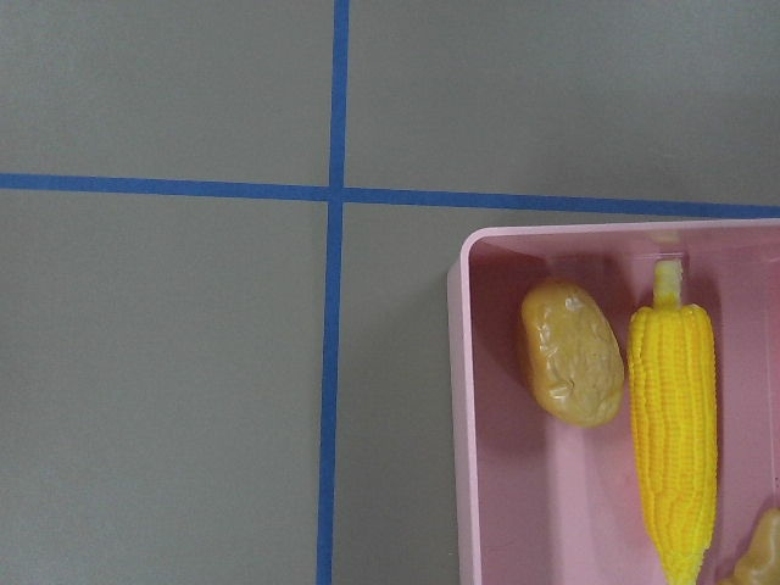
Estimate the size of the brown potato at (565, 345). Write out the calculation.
Actual span ≈ 9.3 cm
Edges: (545, 281), (592, 426)
Apparent span = sqrt((592 - 545)^2 + (426 - 281)^2) = 152 px
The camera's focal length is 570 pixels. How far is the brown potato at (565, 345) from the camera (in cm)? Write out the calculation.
Depth = focal length * actual span / apparent span = 570 * 9.3 / 152 = 34.9 cm
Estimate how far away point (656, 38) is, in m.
0.400
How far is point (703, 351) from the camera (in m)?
0.351
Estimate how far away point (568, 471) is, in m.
0.386
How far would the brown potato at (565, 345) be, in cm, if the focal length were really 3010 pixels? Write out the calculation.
Depth = focal length * actual span / apparent span = 3010 * 9.3 / 152 = 184.2 cm
